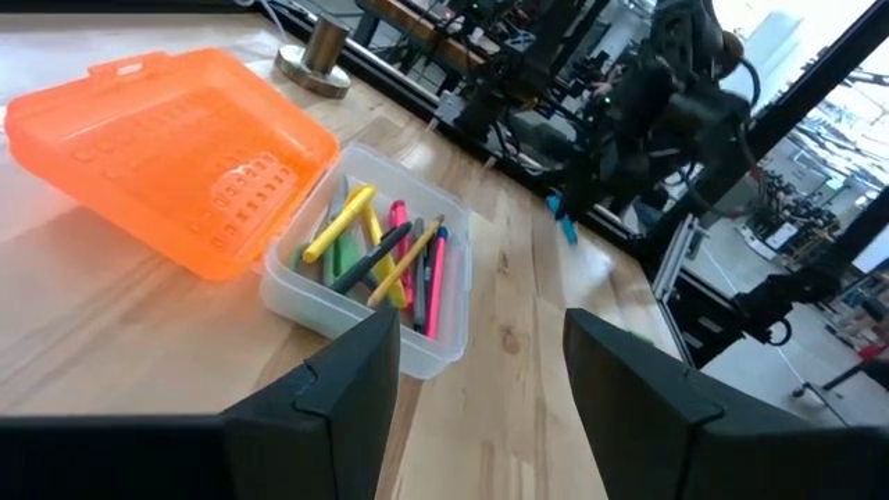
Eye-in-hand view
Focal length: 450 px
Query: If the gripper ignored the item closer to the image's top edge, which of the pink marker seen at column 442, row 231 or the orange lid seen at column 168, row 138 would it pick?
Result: the pink marker
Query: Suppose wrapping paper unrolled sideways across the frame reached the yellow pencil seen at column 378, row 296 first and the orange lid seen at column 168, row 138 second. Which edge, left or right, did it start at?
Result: right
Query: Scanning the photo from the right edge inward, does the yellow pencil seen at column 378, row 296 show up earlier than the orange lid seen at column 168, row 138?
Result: yes
